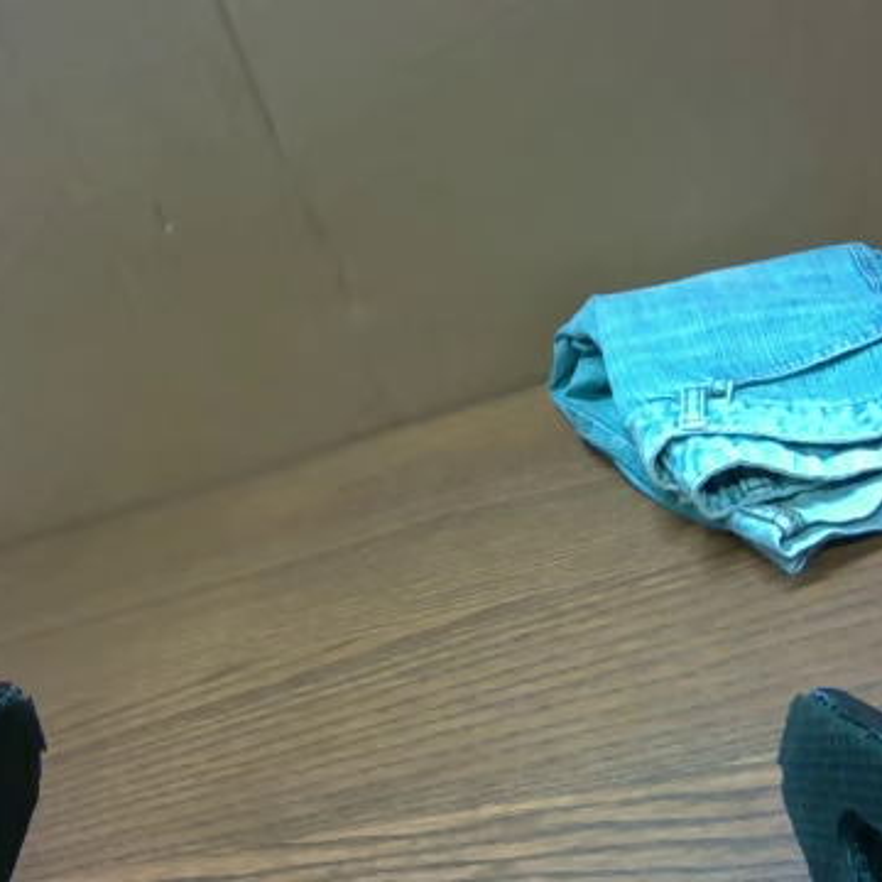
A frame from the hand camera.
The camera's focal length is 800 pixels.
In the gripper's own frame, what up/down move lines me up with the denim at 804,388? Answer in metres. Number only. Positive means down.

0.075

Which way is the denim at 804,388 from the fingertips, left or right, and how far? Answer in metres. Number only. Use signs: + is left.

-0.202

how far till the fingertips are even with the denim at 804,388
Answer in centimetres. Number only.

31.2

